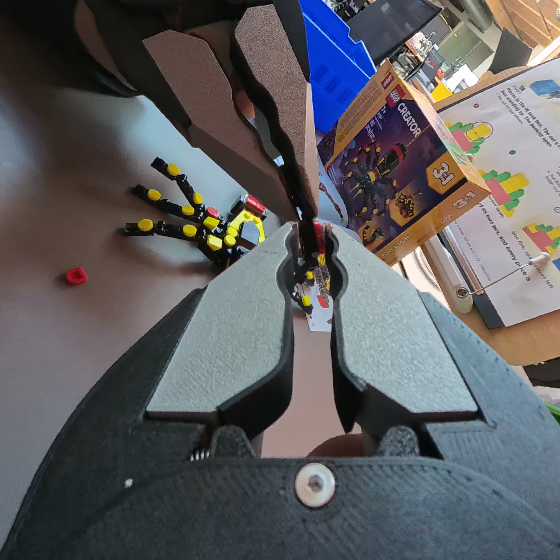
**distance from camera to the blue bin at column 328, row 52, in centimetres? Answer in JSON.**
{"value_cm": 39.4}

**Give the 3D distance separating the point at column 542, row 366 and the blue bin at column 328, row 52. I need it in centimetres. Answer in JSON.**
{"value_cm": 193.0}

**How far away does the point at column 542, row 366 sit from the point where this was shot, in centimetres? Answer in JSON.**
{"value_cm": 161.1}

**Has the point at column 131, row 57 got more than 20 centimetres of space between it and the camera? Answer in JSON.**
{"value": false}

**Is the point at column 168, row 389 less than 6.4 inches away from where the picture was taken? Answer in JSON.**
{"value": true}

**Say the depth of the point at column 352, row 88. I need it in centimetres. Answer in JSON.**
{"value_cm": 43.0}

